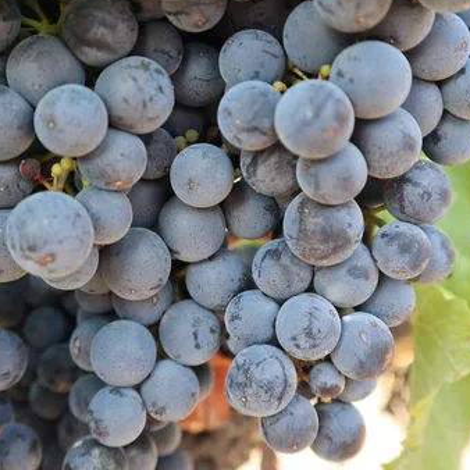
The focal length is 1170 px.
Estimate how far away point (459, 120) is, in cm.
21.4
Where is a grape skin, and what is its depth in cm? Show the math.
Pixel: (49, 234)
Edges: (7, 223), (91, 248)
Size in pixels = sqrt((91 - 7)^2 + (248 - 223)^2) = 88 px
True size ≈ 1.4 cm
Distance = focal length * true size / size in pixels = 1170 * 1.4 / 88 = 18.6 cm
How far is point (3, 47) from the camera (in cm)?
20.4
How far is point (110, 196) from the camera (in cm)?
19.6
